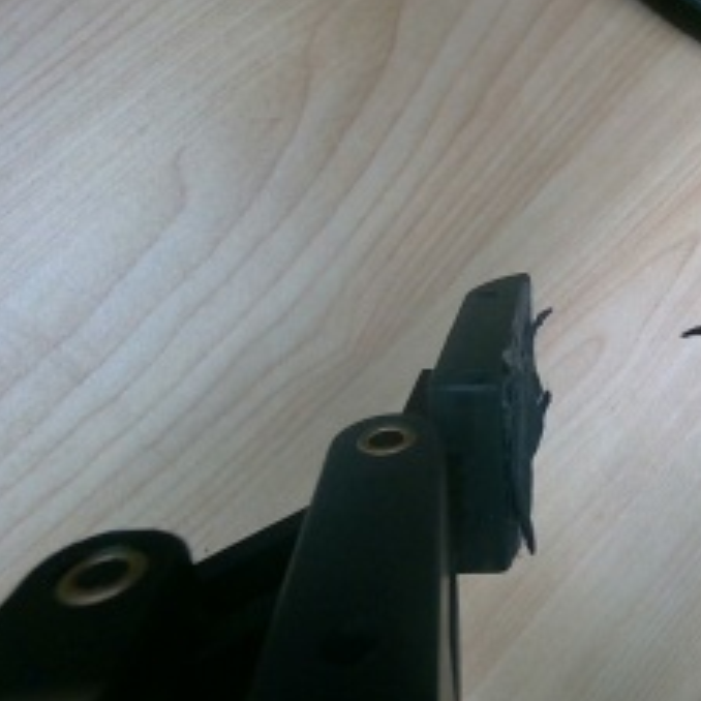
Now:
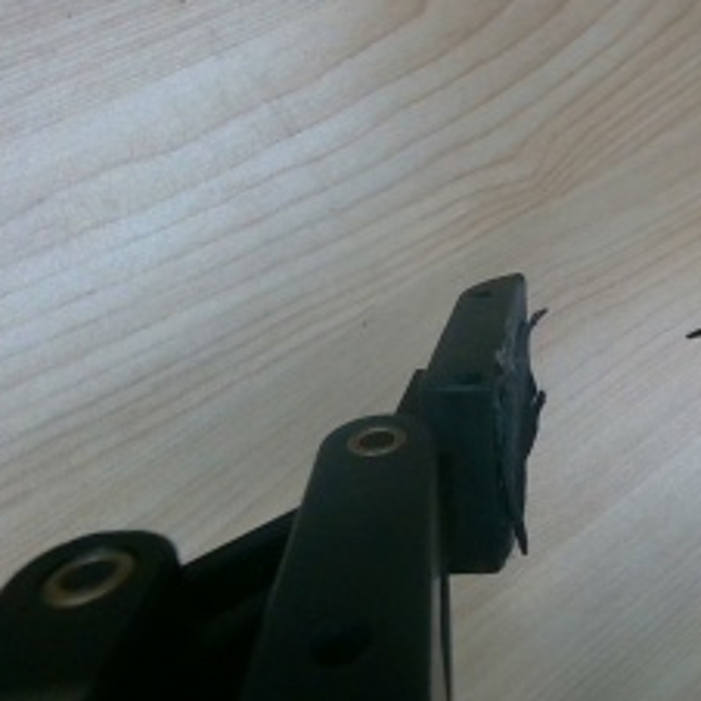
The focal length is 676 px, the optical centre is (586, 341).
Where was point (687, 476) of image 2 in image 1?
[577, 601]
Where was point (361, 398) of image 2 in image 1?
hidden
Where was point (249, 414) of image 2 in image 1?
hidden
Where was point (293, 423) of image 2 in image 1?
hidden
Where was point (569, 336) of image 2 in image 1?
hidden
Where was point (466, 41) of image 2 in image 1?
[239, 223]
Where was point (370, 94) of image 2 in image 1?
[151, 313]
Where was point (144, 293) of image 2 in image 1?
out of view
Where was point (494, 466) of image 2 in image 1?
on the gripper
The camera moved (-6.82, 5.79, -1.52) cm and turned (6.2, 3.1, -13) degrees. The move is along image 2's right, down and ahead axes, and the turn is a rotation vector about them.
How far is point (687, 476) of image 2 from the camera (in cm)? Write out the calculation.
Match in image 1: (577, 601)
Lens distortion: small
Corrected for the turn = (577, 601) rotated by (-6.2, -3.1, 13) degrees = (469, 676)
Parallax in x = 469 - 687 = -218 px
Pixels from centre = 469 - 586 = -117 px
Depth = (focal length * move right - pixels from centre * move ahead) / parallax = (676 * (-6.82) - (-117) * (-1.52)) / (-218) = (-4610.32 - 177.84) / (-218) = -4788.16 / (-218) = 22.0 cm
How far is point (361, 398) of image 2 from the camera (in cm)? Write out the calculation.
Match in image 1: hidden, so can't triangulate
Estimated depth ~ 19.3 cm
